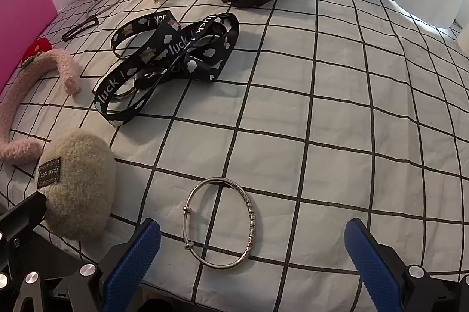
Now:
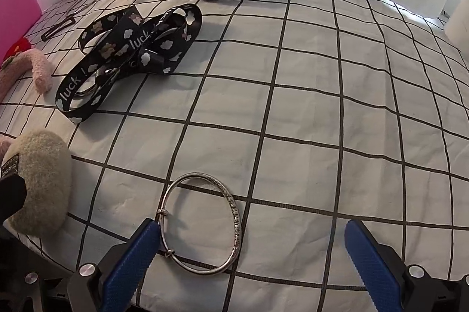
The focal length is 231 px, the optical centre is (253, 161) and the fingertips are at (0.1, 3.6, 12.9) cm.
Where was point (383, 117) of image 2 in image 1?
[406, 126]
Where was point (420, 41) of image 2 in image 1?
[434, 52]
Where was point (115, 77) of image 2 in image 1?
[158, 82]
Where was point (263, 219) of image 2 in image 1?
[310, 215]
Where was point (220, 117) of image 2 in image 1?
[266, 124]
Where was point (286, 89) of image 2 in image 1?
[324, 100]
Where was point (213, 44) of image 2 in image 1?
[252, 54]
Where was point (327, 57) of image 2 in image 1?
[357, 70]
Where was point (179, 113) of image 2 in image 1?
[227, 120]
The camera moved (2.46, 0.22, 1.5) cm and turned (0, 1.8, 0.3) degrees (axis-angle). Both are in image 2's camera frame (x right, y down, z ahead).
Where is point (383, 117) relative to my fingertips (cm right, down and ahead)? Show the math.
Same point in image 1: (406, 126)
Lens distortion: too large to triangulate
Depth by eye ≈ 13.8 cm
Right of the camera ≈ 8.9 cm
Down from the camera ≈ -3.0 cm
Offset = (right, down, depth) - fingertips = (8.9, -3.0, 13.8) - (0.1, 3.6, 12.9) = (8.8, -6.6, 0.9) cm
Between the fingers? no
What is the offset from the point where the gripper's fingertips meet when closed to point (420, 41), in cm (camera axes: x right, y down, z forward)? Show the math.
Same point in image 1: (434, 52)
Lens distortion: too large to triangulate
Depth by eye ≈ 18.0 cm
Right of the camera ≈ 18.6 cm
Down from the camera ≈ -13.4 cm
Offset = (right, down, depth) - fingertips = (18.6, -13.4, 18.0) - (0.1, 3.6, 12.9) = (18.5, -17.0, 5.1) cm
Between the fingers? no
